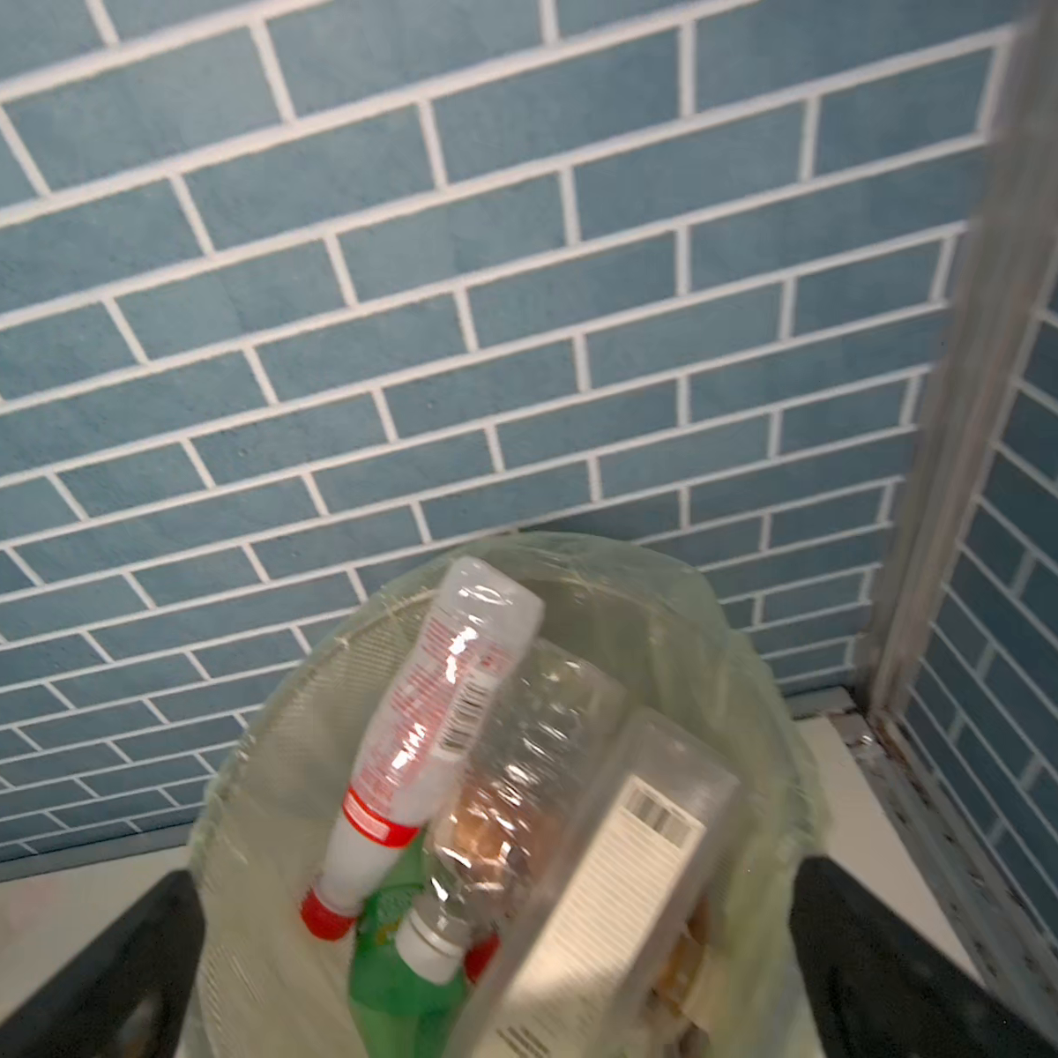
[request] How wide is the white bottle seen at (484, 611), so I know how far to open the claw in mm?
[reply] 54 mm.
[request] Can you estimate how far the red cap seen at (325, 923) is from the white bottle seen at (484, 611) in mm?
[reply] 174 mm.
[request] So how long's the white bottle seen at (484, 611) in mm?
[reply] 200 mm.
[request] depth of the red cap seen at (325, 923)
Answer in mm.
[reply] 310 mm.
